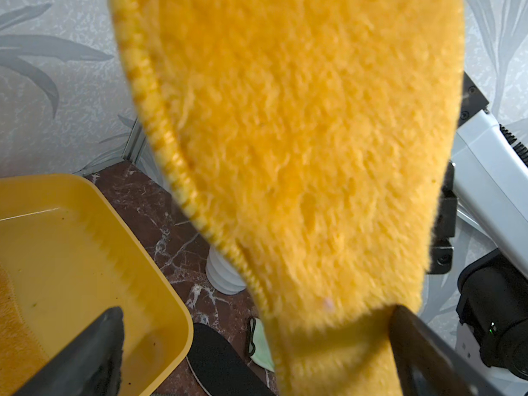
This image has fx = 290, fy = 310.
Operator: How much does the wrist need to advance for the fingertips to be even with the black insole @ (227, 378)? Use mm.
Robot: 188 mm
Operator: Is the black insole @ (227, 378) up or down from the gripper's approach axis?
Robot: down
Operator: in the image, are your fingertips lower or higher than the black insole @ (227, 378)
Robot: higher
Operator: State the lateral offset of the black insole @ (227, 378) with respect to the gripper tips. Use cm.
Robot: left: 4.8 cm
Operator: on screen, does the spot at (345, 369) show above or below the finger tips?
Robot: below
